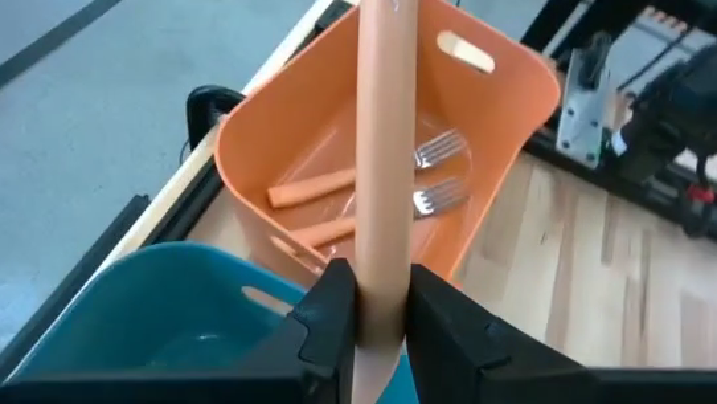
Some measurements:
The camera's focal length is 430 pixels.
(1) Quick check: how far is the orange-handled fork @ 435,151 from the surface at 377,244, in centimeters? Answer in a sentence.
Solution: The segment joining the orange-handled fork @ 435,151 and the surface at 377,244 has a length of 36.6 cm.
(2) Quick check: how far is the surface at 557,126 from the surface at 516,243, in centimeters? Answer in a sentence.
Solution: The segment joining the surface at 557,126 and the surface at 516,243 has a length of 16.2 cm.
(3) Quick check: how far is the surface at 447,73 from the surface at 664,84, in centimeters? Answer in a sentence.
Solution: The segment joining the surface at 447,73 and the surface at 664,84 has a length of 19.5 cm.
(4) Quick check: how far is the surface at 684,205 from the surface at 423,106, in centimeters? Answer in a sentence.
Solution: The segment joining the surface at 684,205 and the surface at 423,106 has a length of 30.2 cm.
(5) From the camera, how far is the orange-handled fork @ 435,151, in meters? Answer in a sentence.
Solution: The orange-handled fork @ 435,151 is at a depth of 0.439 m.
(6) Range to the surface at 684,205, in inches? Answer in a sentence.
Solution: The surface at 684,205 lies at roughly 18.7 in from the camera.
